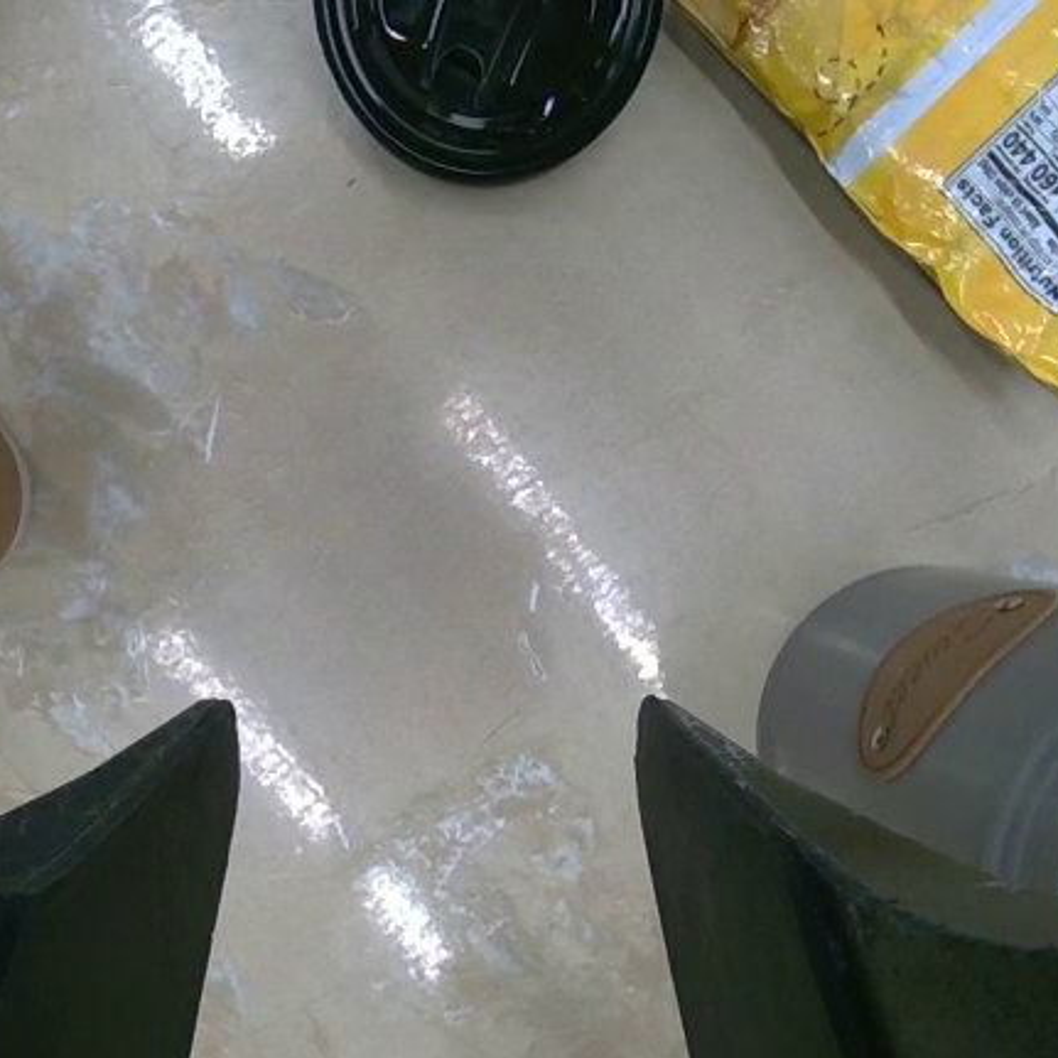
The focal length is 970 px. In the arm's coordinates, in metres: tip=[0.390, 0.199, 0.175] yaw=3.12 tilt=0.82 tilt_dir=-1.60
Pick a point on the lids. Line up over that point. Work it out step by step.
Lids: at (487, 74)
Where the gripper would land: (434, 630)
Gap right in the image: about 0.015 m
Gap up in the image: about 0.158 m
Image right, in the arm's axes = (cos(yaw), sin(yaw)) = (cos(3.12), sin(3.12)) = (-1.000, 0.022)
Image up, in the arm's axes = (-sin(yaw), cos(yaw)) = (-0.022, -1.000)
Move = gap right * image right + gap up * image up = 0.015 * (-1.000, 0.022) + 0.158 * (-0.022, -1.000) = (-0.018, -0.158) m
Goal = tip + move = (0.390, 0.199) + (-0.018, -0.158) = (0.372, 0.041) m
Length of the move = sqrt((-0.018)^2 + (-0.158)^2) = 0.159 m
Lined up before the move (within 0.02 m)? 0.159 >= 0.02, so no
